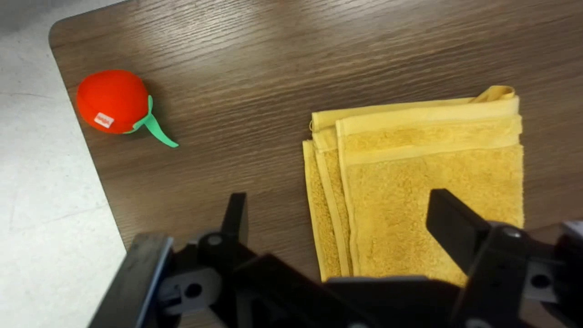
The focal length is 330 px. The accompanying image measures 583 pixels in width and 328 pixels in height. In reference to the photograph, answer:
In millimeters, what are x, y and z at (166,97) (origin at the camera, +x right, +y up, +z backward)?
(-107, 58, -289)

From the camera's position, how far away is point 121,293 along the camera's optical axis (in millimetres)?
86

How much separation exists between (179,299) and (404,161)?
0.229m

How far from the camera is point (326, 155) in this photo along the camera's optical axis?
11.28 inches

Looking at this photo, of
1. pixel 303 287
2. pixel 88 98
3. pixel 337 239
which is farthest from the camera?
pixel 337 239

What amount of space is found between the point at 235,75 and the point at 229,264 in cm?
21.3

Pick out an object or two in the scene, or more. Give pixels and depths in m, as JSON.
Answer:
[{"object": "wood-grain table", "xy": [236, 82], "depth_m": 0.284}, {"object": "red plush toy", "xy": [114, 100], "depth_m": 0.249}, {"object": "yellow towel", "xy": [419, 182], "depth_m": 0.288}]

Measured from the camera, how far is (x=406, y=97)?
28.1 cm

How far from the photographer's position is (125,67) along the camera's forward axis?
0.934 feet

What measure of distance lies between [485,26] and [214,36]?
22.0 cm

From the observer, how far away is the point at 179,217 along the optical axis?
310mm

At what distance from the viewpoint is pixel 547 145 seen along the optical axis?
286 mm

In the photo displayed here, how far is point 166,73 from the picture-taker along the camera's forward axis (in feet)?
0.933

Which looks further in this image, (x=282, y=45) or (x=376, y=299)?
(x=282, y=45)

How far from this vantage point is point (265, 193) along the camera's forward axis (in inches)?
11.94

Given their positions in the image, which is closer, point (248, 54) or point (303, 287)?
point (303, 287)

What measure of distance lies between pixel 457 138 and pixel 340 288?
0.233 meters

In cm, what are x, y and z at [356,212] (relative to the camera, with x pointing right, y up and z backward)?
(5.8, -4.3, -29.4)
